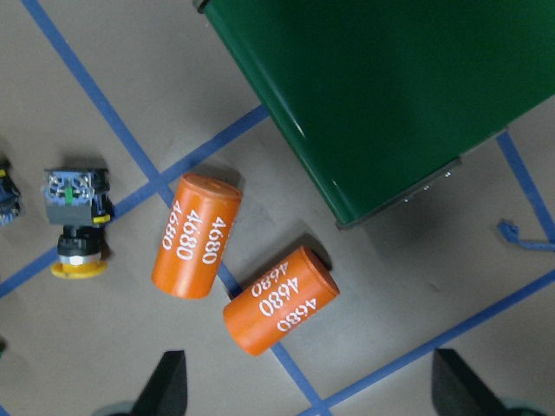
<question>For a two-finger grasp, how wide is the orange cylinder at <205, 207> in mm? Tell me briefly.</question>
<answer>Just about 43 millimeters.</answer>
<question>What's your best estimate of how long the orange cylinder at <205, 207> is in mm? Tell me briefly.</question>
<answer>About 88 millimeters, I think.</answer>
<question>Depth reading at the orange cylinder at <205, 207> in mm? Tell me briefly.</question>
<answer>267 millimeters from the camera.</answer>
